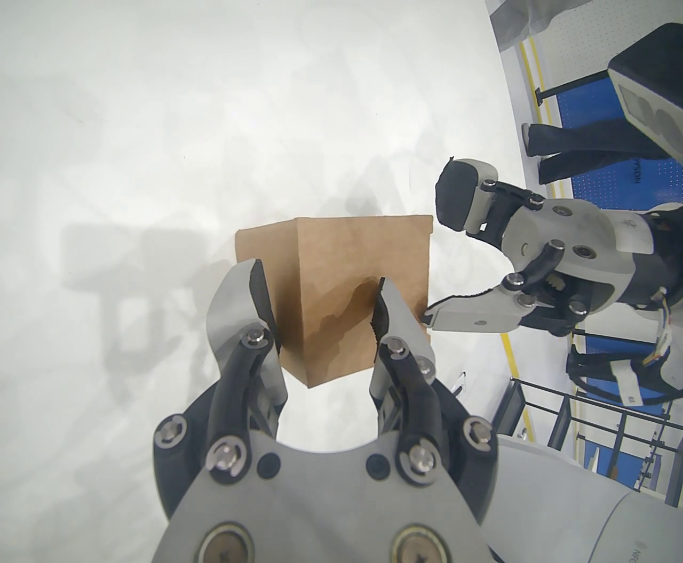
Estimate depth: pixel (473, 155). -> Pixel (473, 155) has a depth from the camera of 35cm.
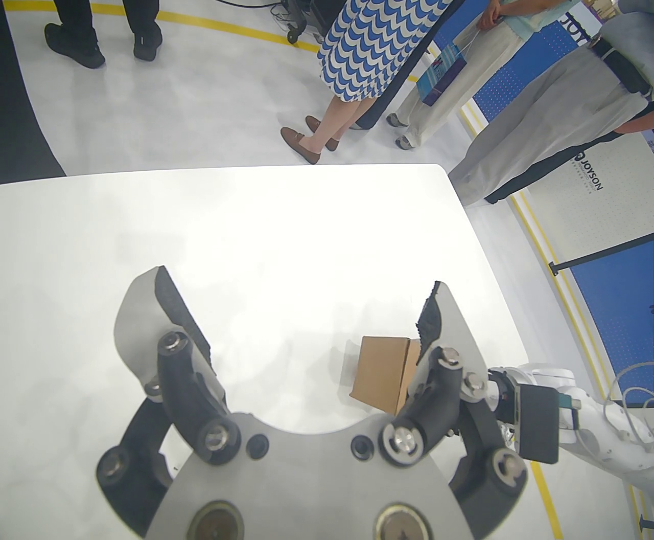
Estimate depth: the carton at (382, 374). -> The carton at (382, 374) has a depth from the camera of 28cm.
